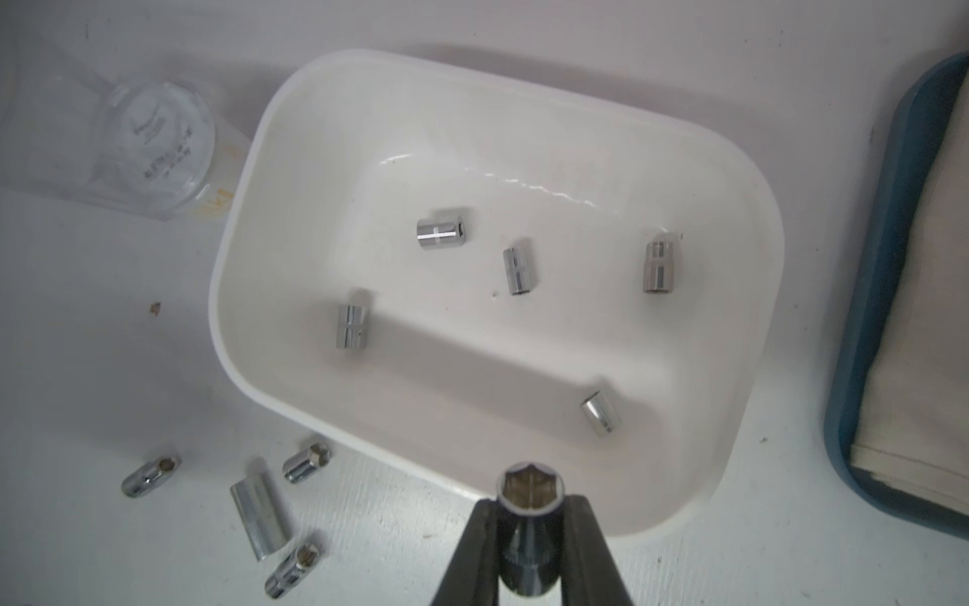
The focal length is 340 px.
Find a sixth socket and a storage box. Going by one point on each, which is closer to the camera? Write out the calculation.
Sixth socket: at (531, 485), depth ~ 8.4 cm
Storage box: at (273, 236), depth ~ 18.8 cm
Comparison: 8.4 < 18.8
Closer to the camera: sixth socket
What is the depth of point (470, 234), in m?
0.21
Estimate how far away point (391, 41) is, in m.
0.23
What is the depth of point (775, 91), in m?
0.20
